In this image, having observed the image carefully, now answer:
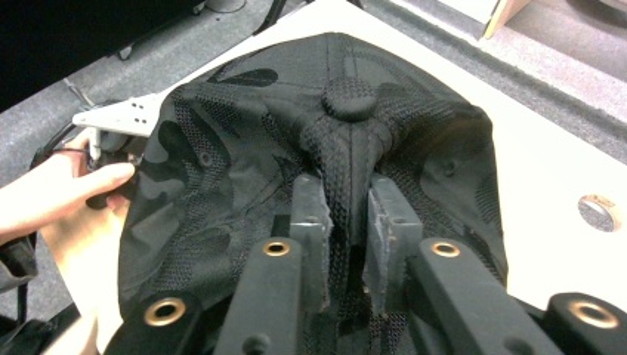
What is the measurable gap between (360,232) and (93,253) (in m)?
0.408

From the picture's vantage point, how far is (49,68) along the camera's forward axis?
4.048 feet

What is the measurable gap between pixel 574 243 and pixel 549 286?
0.065 meters

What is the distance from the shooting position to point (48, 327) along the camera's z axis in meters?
0.457

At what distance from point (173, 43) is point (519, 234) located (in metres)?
1.608

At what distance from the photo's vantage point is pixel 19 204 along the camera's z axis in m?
0.308

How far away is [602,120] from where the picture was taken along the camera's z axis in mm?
1170

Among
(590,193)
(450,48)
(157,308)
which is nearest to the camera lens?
(157,308)

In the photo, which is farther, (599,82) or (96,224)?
(599,82)

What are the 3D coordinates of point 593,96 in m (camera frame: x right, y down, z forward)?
(1.083, -0.314, 1.225)

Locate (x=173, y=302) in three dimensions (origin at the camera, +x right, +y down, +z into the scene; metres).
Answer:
(-0.026, 0.023, 0.060)

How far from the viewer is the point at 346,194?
97 mm

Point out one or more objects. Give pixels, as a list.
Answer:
- top button [349, 96]
- black cap [311, 148]

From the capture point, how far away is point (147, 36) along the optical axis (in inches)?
60.60

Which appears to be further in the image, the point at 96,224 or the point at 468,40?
the point at 468,40

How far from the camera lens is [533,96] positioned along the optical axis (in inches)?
48.83

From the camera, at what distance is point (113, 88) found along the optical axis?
137.8 cm

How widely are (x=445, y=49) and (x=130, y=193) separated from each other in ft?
4.694
